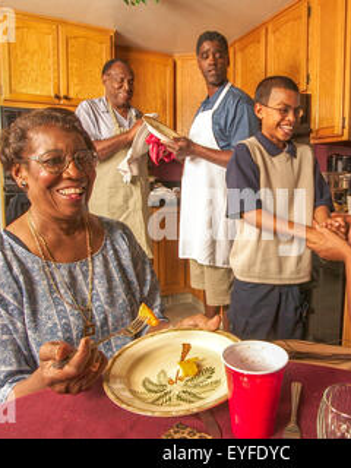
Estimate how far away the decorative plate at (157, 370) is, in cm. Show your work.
Edges: (103, 374), (226, 374)
True size: about 23.2 cm
Size in the image = 226 - 103 = 123 px
Focal length: about 370 px
Distance from the camera = focal length * true size / size in the image = 370 * 23.2 / 123 = 69.8 cm
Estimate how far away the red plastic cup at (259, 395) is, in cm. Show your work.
Edges: (255, 340), (255, 438)
True size: about 13.9 cm
Size in the image = 438 - 340 = 98 px
Distance from the camera = focal length * true size / size in the image = 370 * 13.9 / 98 = 52.5 cm
